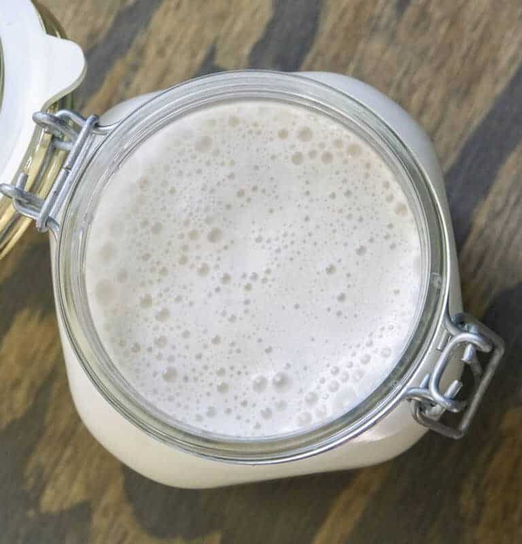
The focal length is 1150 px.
To pick up the glass rim, how wide is it across? A rough figure will do. Spell it out.
Ten centimetres
Set the gripper width for the jar body: how wide is it? A rough figure will do. Spell it out.
Twelve centimetres
Tell me the distance between the jar body near 329,460 and the glass rim near 153,124. A rough figure will do. Spell it out.
Eleven centimetres
